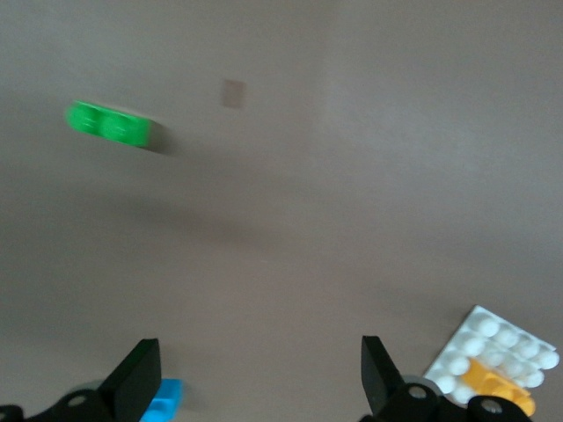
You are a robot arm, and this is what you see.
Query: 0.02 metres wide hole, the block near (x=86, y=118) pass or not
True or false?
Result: False.
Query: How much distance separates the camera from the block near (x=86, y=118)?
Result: The block near (x=86, y=118) sits about 337 millimetres away.
